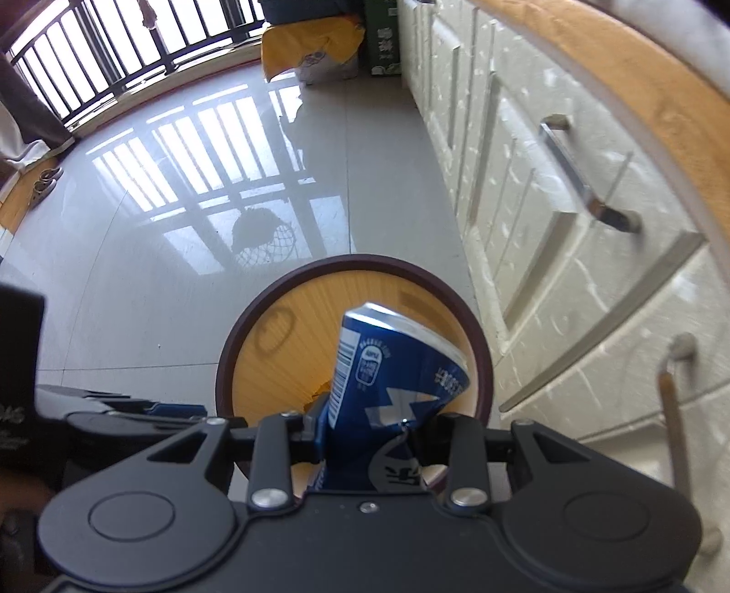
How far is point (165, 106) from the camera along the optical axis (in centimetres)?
121.5

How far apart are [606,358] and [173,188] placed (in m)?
1.101

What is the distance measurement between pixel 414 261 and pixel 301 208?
0.971 feet

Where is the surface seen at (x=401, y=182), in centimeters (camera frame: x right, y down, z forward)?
(6.4, -31.1, 73.9)

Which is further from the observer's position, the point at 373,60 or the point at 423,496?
the point at 373,60

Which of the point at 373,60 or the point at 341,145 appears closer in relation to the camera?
the point at 341,145

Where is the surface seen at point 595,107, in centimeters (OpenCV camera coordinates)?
(13.1, -12.5, 14.1)

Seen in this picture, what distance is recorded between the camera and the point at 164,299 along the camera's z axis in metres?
0.667

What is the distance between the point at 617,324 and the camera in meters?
0.168

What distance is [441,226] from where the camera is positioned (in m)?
0.671

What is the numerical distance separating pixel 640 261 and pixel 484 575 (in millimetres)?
174

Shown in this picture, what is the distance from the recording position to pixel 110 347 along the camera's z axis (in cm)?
62.7

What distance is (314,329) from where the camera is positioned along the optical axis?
40.3 cm

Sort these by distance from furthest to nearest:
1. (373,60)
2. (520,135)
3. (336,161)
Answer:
(373,60) → (336,161) → (520,135)

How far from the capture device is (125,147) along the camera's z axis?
3.583 feet

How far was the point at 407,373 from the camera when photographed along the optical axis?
94 millimetres

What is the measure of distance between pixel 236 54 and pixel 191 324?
148.2 centimetres

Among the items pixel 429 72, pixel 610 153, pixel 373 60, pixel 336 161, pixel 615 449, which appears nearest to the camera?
pixel 610 153

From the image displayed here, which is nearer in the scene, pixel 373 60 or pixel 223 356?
pixel 223 356

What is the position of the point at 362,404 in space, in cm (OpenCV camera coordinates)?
(-0.3, 2.5, 9.7)

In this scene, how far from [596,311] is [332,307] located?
275 mm

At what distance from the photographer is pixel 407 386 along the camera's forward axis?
3.73 inches

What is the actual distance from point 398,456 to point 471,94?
0.445 metres
